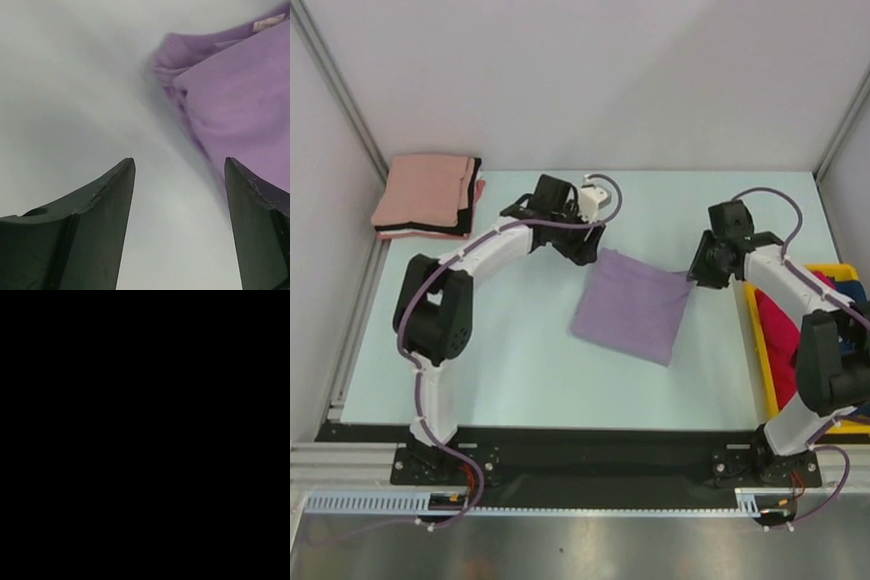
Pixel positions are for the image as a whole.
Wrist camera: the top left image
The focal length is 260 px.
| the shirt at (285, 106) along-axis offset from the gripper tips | 7.9 cm |
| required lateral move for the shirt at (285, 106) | right |
